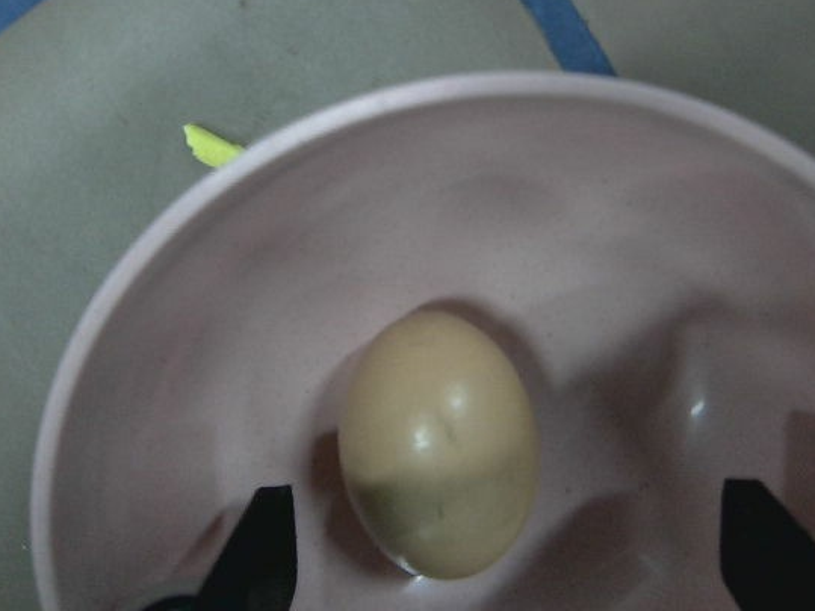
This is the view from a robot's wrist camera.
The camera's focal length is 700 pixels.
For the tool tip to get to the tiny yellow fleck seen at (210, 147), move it 68 mm to the left, 81 mm up and 13 mm forward.
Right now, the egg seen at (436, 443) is 30 mm from the gripper tips.
